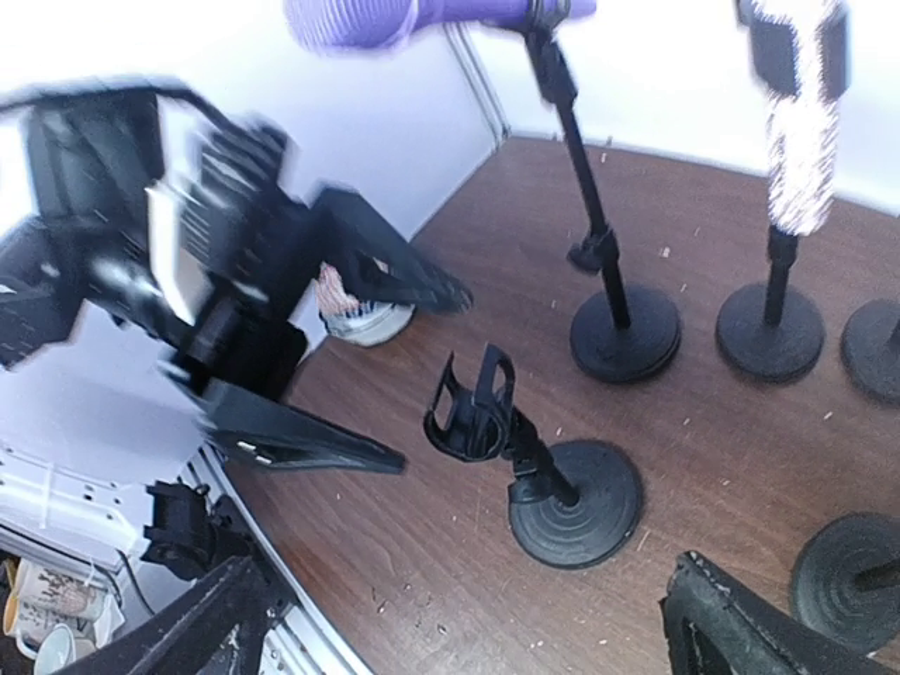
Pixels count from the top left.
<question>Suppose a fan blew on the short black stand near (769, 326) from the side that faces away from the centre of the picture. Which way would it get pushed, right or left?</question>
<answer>left</answer>
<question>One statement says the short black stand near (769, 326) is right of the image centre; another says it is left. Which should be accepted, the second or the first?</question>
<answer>the first</answer>
